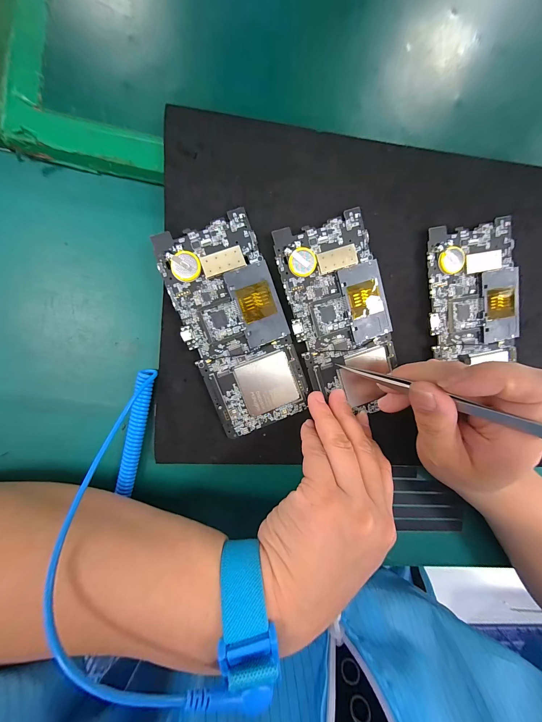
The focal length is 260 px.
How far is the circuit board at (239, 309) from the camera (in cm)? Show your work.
Edge pixels: (198, 230), (265, 427)
True span: about 15.3 cm
Span in the image = sqrt((265 - 198)^2 + (427 - 230)^2) = 208 px
Depth = focal length * true span / span in the image = 260 * 15.3 / 208 = 19.1 cm
